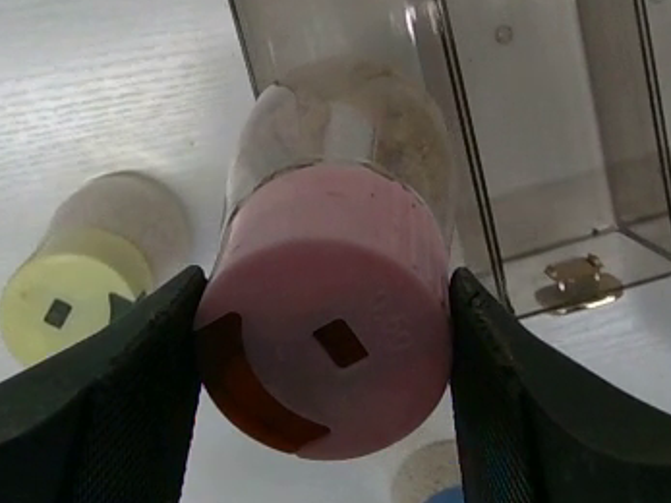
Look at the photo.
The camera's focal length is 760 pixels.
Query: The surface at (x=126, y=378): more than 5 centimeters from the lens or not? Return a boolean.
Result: true
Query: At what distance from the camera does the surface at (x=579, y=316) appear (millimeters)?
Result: Close to 395 millimeters.
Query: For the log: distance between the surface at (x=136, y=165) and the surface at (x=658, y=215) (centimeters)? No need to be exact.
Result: Straight line: 26 centimeters.
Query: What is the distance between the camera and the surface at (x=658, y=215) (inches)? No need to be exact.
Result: 15 inches.
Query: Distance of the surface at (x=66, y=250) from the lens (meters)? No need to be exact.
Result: 0.26 meters or so.
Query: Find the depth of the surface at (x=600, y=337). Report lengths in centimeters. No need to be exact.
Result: I'd say 40 centimeters.
